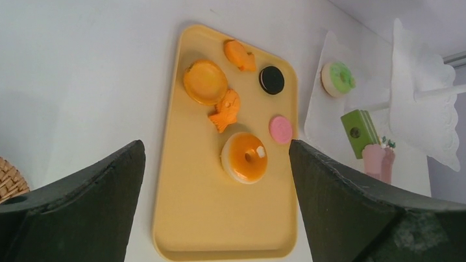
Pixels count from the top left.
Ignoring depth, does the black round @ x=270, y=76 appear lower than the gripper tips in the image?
No.
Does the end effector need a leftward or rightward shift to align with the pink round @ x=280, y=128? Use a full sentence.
To center on the pink round @ x=280, y=128, the arm must translate right.
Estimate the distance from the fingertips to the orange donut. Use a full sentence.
The distance from the fingertips to the orange donut is 223 millimetres.
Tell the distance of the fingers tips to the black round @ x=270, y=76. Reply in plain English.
Straight-line range from the fingertips to the black round @ x=270, y=76: 325 millimetres.
